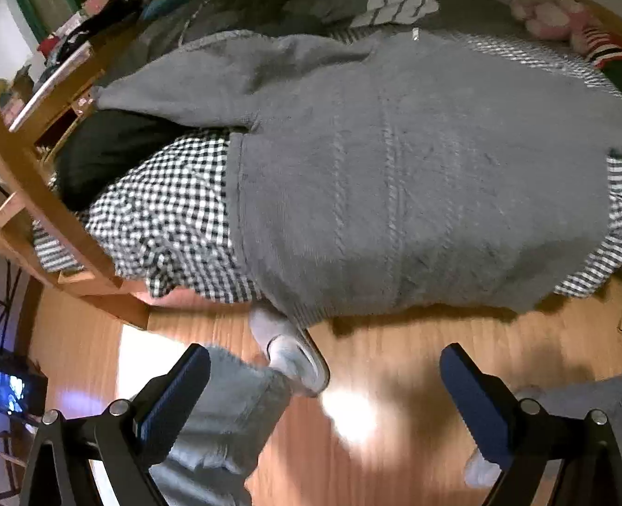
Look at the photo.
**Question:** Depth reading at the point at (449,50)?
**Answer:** Maybe 39.7 cm.

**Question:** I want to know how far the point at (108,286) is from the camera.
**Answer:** 43.3 cm from the camera.

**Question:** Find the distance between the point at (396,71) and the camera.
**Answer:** I'd say 38.5 cm.

